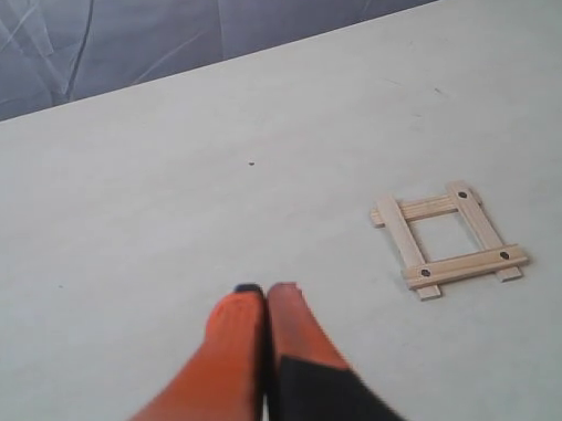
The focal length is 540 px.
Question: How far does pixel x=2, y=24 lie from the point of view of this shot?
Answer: Estimated at 68.6 centimetres.

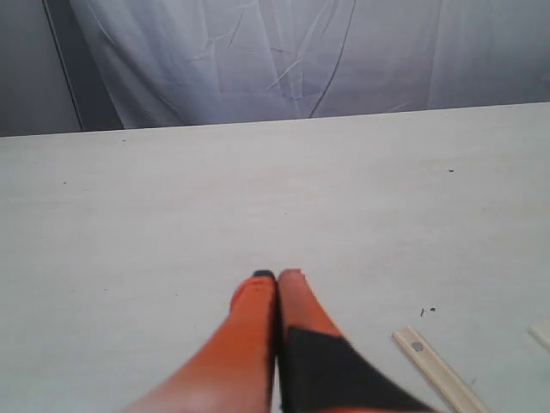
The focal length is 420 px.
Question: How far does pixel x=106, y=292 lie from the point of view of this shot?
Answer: Estimated at 37.7 centimetres.

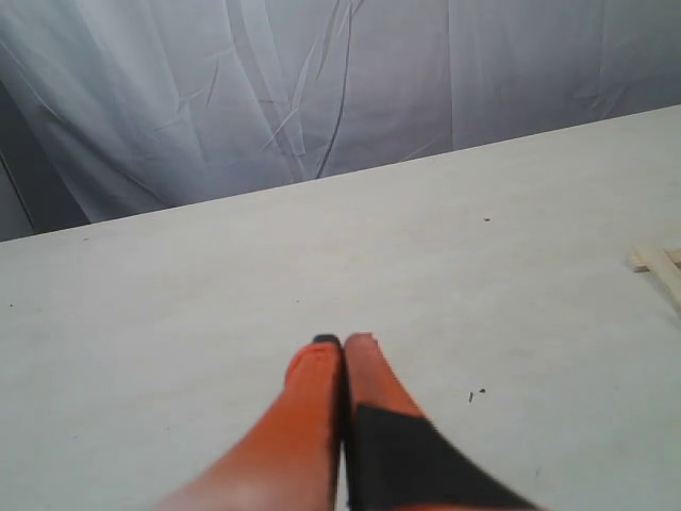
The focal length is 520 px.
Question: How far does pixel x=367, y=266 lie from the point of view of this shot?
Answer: Estimated at 50.4 centimetres.

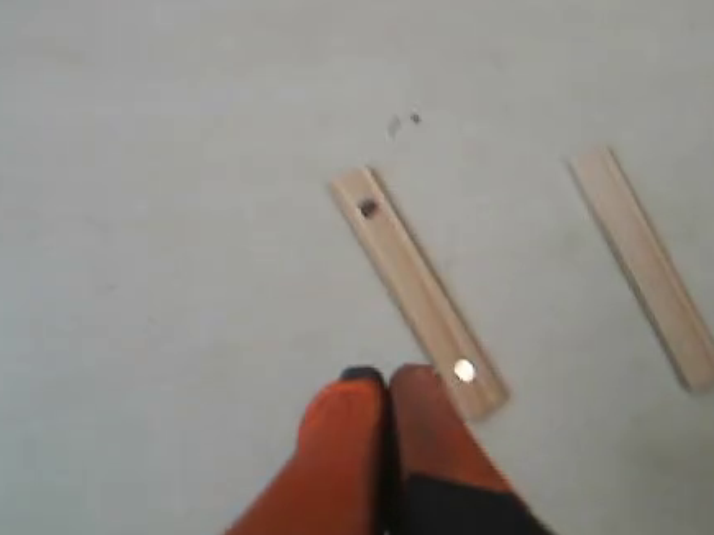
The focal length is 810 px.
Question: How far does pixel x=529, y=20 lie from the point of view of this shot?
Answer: Estimated at 36.2 centimetres.

